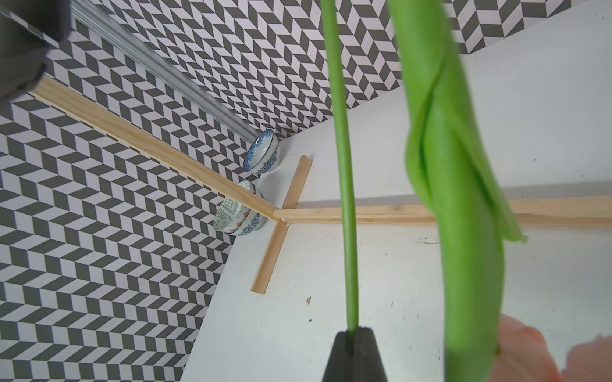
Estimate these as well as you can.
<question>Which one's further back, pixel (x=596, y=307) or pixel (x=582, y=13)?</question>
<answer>I think pixel (x=582, y=13).</answer>
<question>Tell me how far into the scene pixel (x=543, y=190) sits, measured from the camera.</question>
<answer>Approximately 208 mm.</answer>
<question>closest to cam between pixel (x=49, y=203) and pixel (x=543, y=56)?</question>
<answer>Pixel (x=543, y=56) is nearer the lens.</answer>
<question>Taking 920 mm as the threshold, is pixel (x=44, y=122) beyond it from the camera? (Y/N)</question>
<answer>N</answer>
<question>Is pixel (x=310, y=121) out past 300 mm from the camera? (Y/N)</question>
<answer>Y</answer>
